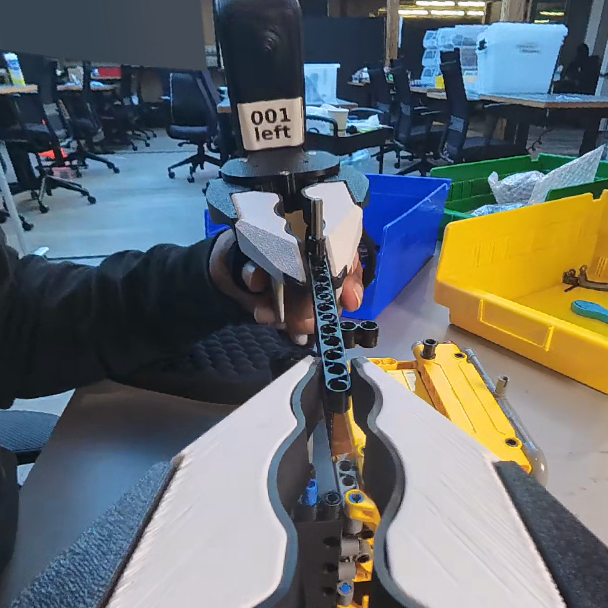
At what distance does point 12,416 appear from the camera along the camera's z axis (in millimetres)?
530

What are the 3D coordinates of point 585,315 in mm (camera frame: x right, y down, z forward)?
(307, 18, 529)

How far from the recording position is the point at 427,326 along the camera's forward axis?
53.8cm

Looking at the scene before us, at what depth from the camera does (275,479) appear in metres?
0.087

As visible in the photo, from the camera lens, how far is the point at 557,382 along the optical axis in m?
0.416

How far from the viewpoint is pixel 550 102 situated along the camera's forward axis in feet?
10.416

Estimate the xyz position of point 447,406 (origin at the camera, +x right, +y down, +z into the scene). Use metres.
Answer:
(0.061, 0.045, 0.204)

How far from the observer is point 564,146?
4.749 m

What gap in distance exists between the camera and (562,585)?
6.2cm

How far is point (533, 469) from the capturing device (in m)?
0.174

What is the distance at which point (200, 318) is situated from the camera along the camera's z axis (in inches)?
15.53
